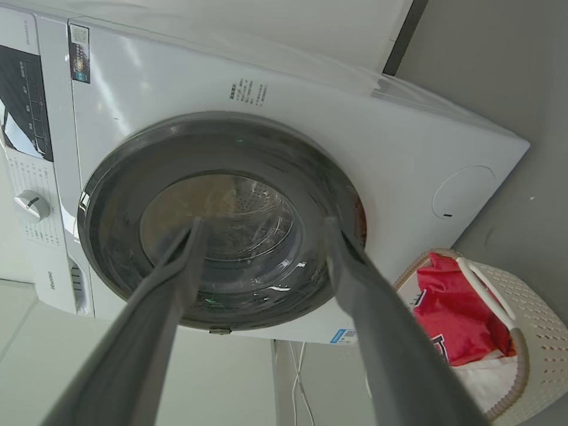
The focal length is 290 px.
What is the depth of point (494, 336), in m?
0.418
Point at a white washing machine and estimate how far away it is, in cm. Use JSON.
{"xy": [172, 120], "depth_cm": 38.7}
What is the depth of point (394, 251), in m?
0.574
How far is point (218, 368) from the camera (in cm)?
132.7
